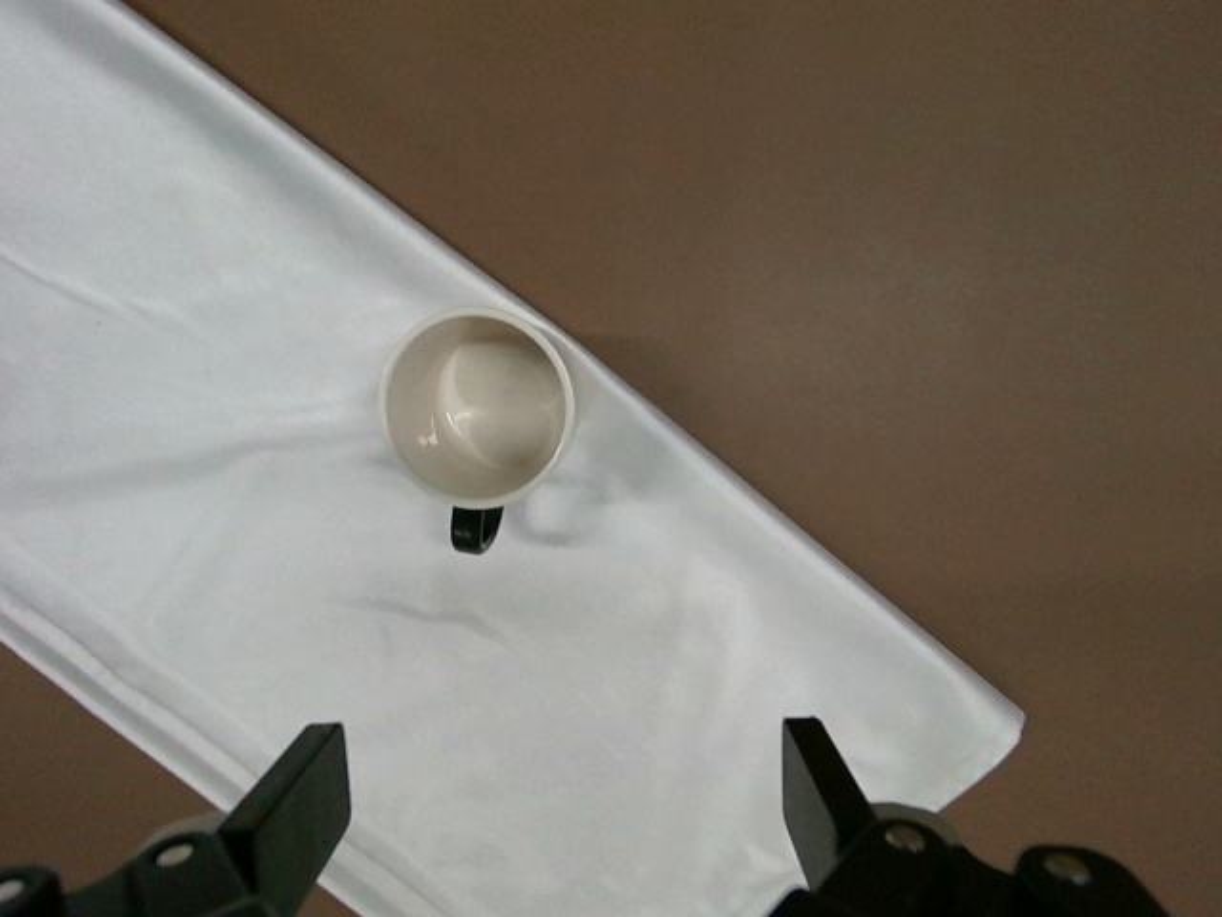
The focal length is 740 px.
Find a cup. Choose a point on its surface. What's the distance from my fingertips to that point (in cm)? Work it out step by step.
Where the fingertips would meet: pixel (567, 730), depth ≈ 16.4 cm
Cup: pixel (478, 390), depth ≈ 36.2 cm
Ahead = object depth − fingertip depth = 36.2 − 16.4 = 19.8 cm
Right of the fingertips ≈ -5.7 cm
Down from the fingertips ≈ -9.4 cm
Straight-line distance = √(ahead² + right² + down²) = √(19.8² + (-5.7)² + (-9.4)²) = 22.6 cm
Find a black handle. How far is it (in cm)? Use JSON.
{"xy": [472, 526], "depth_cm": 35.7}
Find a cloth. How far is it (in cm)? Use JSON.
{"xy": [562, 702], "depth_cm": 38.1}
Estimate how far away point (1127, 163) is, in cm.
33.9
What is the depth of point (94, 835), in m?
0.390
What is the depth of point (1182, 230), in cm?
34.1
